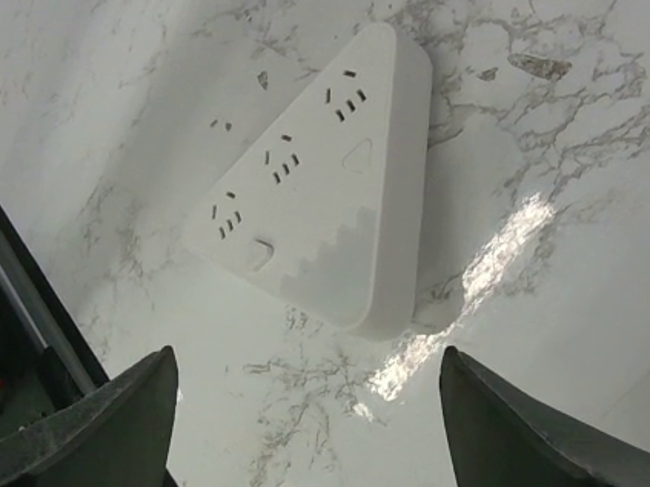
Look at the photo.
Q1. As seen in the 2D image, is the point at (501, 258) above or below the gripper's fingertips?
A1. The point at (501, 258) appears above the gripper's fingertips in the 2D image.

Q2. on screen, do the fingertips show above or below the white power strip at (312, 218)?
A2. In the photo, the fingertips are below the white power strip at (312, 218).

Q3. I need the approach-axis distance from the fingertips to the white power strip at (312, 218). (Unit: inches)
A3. That'd be 4.3 in.

